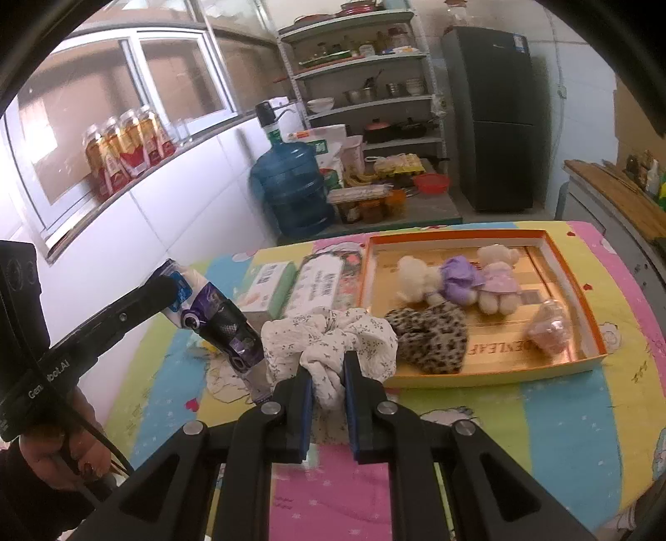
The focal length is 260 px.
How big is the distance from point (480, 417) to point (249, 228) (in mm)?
940

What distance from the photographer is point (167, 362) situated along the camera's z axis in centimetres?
36.6

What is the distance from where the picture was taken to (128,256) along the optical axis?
1.414 feet

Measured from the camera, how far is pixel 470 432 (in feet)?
0.205

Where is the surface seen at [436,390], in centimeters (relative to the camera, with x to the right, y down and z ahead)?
(10.8, 10.1, 22.8)

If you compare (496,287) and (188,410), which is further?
(188,410)

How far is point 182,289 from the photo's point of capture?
0.459ft

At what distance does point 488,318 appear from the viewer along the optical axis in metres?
0.257

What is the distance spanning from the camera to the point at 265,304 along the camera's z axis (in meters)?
0.288

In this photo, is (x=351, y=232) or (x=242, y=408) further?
(x=351, y=232)

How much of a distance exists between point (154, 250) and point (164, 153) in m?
0.274

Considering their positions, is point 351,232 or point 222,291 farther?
point 351,232

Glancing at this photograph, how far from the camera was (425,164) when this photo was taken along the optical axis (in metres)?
1.345

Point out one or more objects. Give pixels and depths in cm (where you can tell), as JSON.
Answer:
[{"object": "scrunchie", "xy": [329, 341], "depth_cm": 12.4}, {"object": "tray", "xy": [491, 376], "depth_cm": 19.3}, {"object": "box", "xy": [578, 294]}]

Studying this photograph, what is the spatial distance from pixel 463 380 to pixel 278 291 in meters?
0.228

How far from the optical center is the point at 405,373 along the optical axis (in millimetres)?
250

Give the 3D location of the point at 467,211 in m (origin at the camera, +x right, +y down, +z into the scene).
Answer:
(1.114, -0.643, 1.790)

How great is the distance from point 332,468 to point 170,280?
0.213 m
